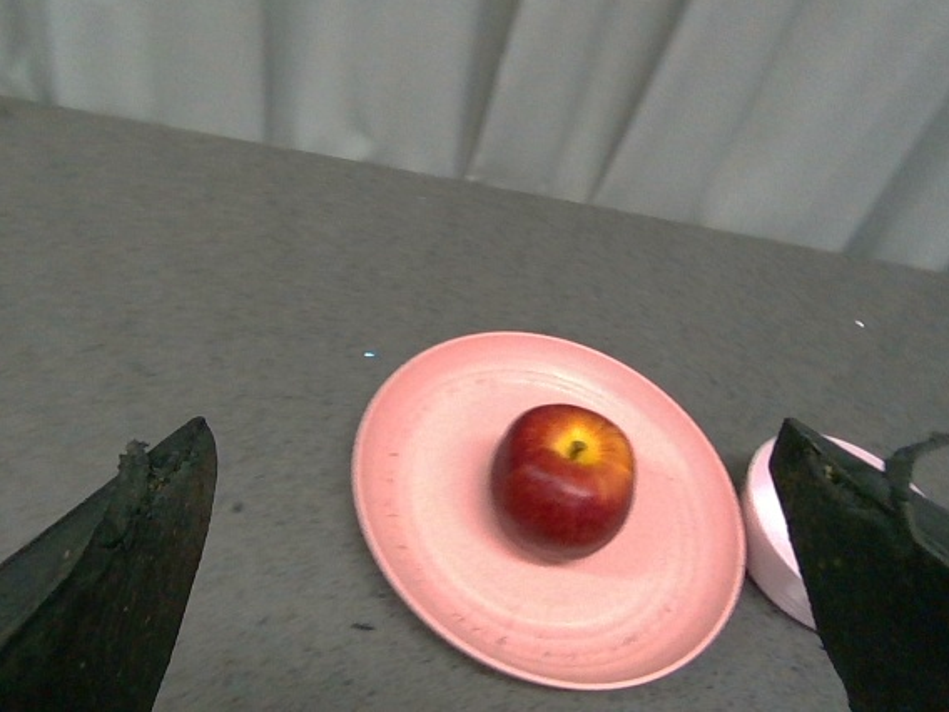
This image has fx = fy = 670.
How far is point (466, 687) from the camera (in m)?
0.324
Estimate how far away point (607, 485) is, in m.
0.332
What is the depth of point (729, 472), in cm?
45.2
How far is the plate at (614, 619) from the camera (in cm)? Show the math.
Physical span ~ 22.4 cm
Edges: (376, 396), (721, 626)
Apparent span = sqrt((721 - 376)**2 + (626 - 396)**2) = 415 px
Distance from the camera = focal length * physical span / apparent span = 670 * 22.4 / 415 = 36.2 cm
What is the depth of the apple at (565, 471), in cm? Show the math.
Physical span ~ 8.1 cm
Edges: (535, 554), (588, 410)
Apparent span = sqrt((588 - 535)**2 + (554 - 410)**2) = 153 px
Distance from the camera = focal length * physical span / apparent span = 670 * 8.1 / 153 = 35.5 cm
